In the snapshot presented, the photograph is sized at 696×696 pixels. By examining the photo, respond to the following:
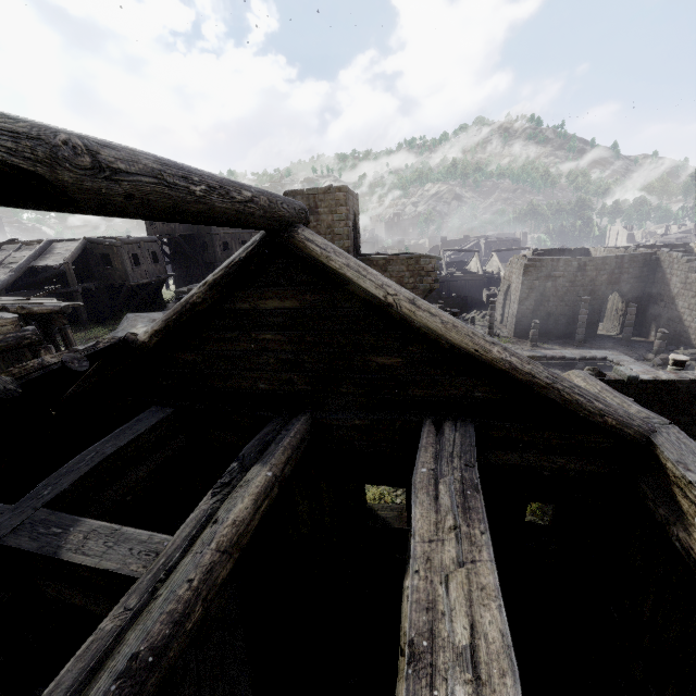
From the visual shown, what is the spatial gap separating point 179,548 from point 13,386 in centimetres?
257

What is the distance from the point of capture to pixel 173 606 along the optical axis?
2.49 metres

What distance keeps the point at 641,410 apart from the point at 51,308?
720 inches

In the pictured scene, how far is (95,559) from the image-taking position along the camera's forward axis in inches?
114

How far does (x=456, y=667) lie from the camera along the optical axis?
2.02 m

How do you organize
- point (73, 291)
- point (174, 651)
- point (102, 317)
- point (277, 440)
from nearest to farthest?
point (174, 651) → point (277, 440) → point (73, 291) → point (102, 317)

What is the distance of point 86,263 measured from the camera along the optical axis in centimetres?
2677

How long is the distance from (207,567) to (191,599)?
239 millimetres

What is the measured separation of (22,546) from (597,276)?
36019 millimetres

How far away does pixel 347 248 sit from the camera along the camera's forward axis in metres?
23.2

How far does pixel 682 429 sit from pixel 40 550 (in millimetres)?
16932

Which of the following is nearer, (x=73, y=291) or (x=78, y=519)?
(x=78, y=519)

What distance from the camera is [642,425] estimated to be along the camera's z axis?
13.0ft

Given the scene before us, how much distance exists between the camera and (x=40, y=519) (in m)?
3.31

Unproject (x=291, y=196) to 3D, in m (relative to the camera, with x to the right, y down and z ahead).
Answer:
(-3.67, -9.93, 22.78)

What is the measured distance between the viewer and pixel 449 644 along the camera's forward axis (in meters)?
2.12

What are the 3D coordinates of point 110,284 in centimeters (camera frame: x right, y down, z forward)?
(-1724, -462, 2525)

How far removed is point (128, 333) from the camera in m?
5.18

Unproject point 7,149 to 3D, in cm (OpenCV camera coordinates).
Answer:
(-158, -92, 161)

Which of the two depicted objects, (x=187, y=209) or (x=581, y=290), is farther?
(x=581, y=290)

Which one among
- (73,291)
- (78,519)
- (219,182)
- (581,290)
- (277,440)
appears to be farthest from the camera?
(581,290)

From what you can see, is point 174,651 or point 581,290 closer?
point 174,651

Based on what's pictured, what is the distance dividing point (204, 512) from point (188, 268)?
37.2 meters
